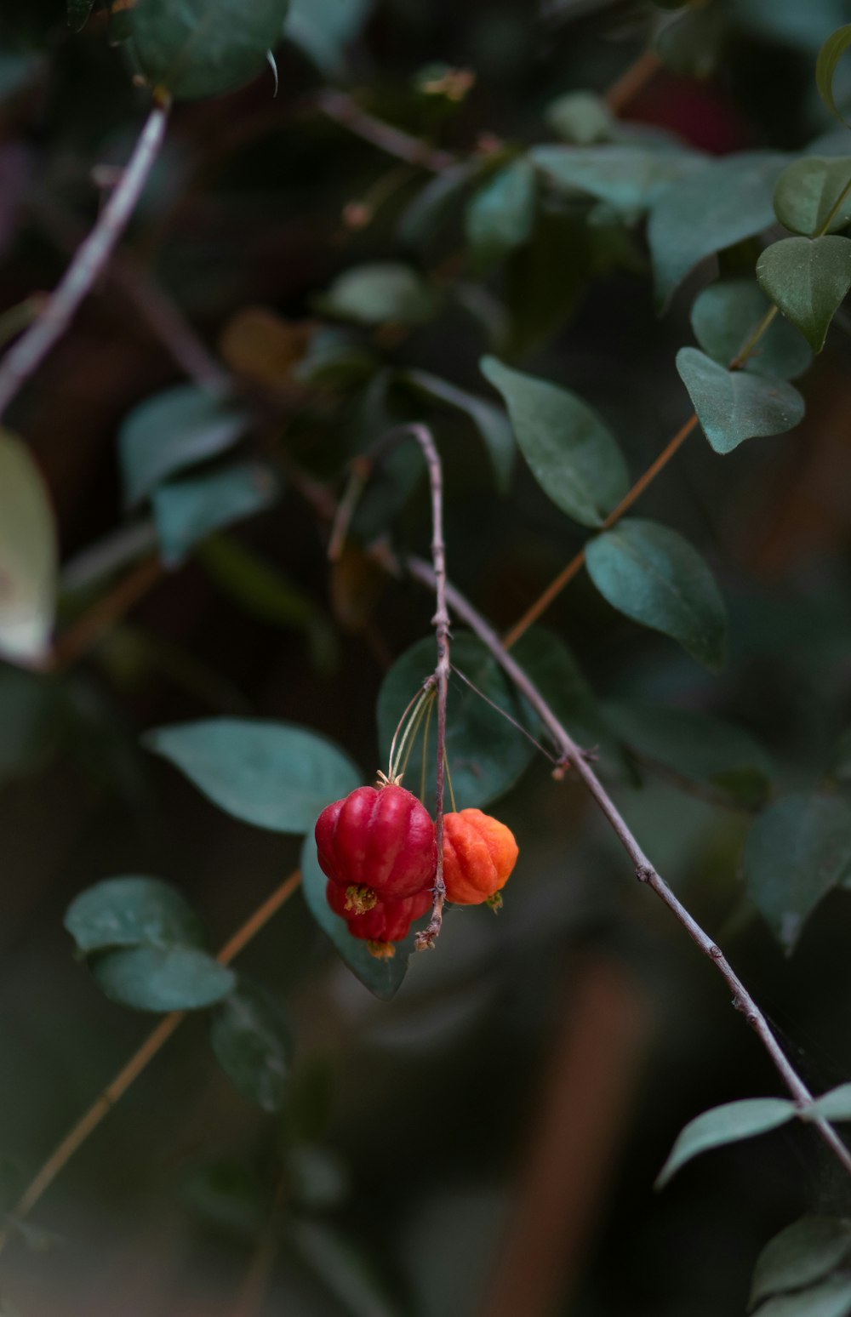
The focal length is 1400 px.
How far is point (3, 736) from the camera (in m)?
0.441
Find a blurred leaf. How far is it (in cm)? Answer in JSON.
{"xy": [259, 768], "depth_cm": 32.6}
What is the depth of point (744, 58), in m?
0.433
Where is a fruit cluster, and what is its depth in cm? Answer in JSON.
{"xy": [403, 862], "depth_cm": 24.9}
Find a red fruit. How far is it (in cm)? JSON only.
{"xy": [377, 845], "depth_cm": 24.8}
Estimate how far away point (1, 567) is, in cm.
34.6
